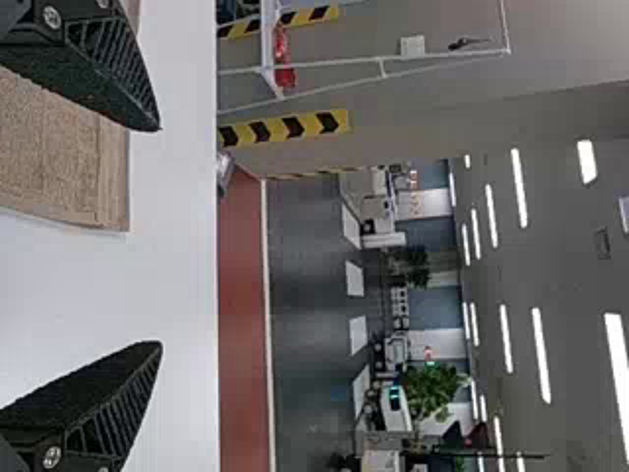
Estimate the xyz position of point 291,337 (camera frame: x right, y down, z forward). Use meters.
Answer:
(-0.195, 0.887, 3.750)

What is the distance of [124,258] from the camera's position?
0.421 metres

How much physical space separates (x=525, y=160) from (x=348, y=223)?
3.043 meters

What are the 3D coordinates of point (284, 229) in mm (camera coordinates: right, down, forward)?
(-269, -61, 3827)

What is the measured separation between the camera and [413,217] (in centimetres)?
1248.1

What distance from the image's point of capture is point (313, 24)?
2347 mm

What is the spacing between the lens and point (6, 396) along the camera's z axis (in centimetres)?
29.7

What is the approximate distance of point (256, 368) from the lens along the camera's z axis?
2.934 meters

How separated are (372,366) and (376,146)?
6912 millimetres

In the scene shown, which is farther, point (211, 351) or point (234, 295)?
point (234, 295)

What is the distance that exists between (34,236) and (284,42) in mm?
2029

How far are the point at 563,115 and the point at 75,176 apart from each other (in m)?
2.490

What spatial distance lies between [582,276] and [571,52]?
2.896 metres

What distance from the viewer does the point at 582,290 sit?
4.167 meters

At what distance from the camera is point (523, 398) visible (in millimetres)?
7096

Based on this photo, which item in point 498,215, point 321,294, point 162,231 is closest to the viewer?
point 162,231

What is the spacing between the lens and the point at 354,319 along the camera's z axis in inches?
283.16

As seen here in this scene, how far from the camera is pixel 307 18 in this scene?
2350mm

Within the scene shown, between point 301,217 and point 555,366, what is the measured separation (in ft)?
12.308

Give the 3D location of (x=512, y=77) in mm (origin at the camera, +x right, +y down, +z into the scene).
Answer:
(960, -769, 2028)

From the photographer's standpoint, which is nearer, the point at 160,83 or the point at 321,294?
the point at 160,83

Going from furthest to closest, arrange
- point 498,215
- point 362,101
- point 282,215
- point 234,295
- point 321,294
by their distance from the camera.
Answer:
1. point 498,215
2. point 321,294
3. point 282,215
4. point 234,295
5. point 362,101

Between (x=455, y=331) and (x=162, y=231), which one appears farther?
(x=455, y=331)
